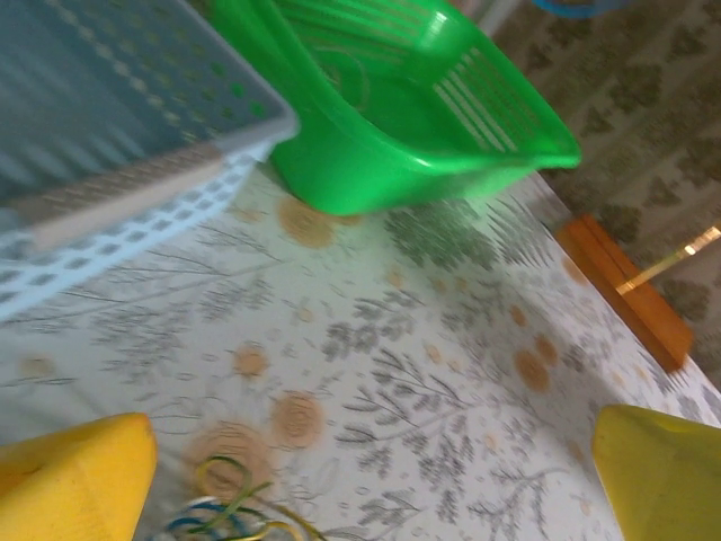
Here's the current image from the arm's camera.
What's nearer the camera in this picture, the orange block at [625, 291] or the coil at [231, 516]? The closer one is the coil.
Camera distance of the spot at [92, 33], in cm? I'd estimate 26.3cm.
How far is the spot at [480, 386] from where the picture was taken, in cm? I'd say 31.6cm.
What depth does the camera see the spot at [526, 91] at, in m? Depth: 0.507m.
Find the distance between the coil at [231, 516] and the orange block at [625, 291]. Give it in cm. 52.1cm or so.
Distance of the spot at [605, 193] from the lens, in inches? Roughly 26.3in.
